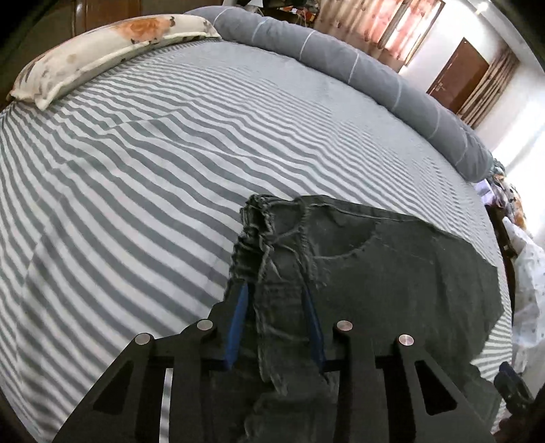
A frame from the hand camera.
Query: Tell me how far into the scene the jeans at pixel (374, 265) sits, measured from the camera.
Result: 17.8 cm.
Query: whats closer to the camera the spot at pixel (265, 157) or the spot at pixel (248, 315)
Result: The spot at pixel (248, 315).
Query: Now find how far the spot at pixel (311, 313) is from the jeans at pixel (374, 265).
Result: 12.0 cm.
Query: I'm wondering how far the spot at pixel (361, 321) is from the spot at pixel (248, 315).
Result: 8.7 cm.
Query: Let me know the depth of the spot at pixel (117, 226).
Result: 13.0 cm.
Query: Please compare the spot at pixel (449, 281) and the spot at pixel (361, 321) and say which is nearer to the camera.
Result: The spot at pixel (361, 321).
